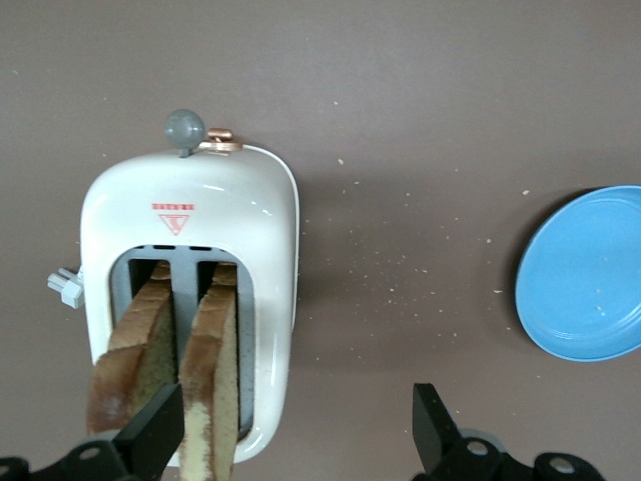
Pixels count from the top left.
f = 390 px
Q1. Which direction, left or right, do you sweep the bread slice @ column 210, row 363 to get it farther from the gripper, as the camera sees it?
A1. left

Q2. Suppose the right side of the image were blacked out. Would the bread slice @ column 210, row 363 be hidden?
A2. no

